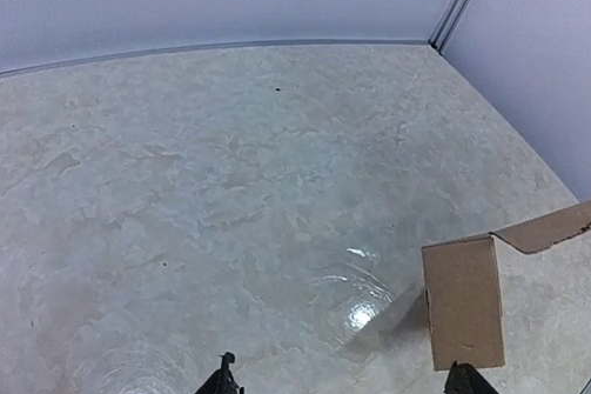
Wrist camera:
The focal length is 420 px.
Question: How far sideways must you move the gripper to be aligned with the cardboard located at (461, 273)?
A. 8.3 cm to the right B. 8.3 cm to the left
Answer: A.

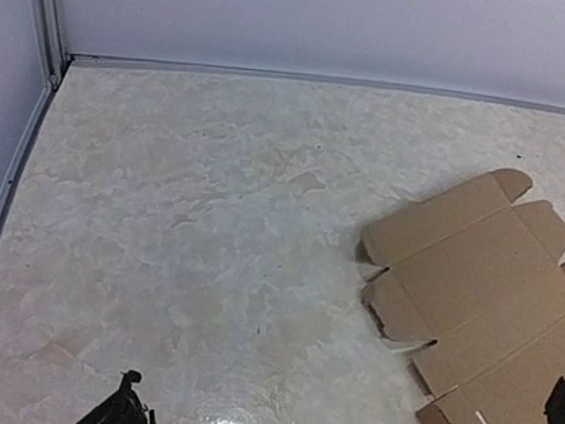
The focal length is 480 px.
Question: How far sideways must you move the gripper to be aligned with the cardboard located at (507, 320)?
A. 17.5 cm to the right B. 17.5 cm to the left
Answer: A.

